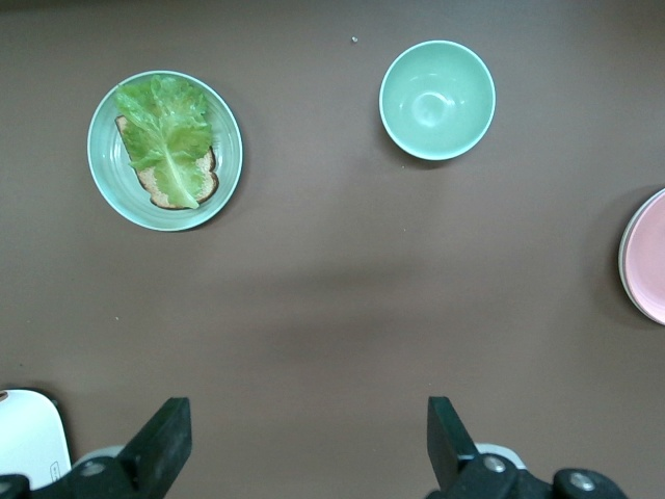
In this picture, how far from the camera is the point at (x=255, y=379) in centimetres?
=> 56.8 centimeters
What depth would a depth sensor at the camera report for the point at (x=24, y=321) in centimetres?
=> 56.6 centimeters
Based on this photo, what's the distance between the point at (x=417, y=320) and the point at (x=397, y=359) in centimetres?
=> 6.1 centimeters
Give the 3D distance separating the point at (x=255, y=379) and the point at (x=243, y=89). Use centimetres.
=> 39.4 centimeters
Please report the distance between the lens and the point at (x=417, y=320). Use centimetres.
=> 55.2 centimeters
Kindly provide the distance between the point at (x=154, y=471) and the point at (x=229, y=260). Use centimetres.
=> 44.0 centimeters
between the point at (x=154, y=471) and the point at (x=243, y=89) which is further from camera
=> the point at (x=243, y=89)
Find the distance between the point at (x=229, y=260) and the camera. Use centimetres.
=> 54.8 centimeters
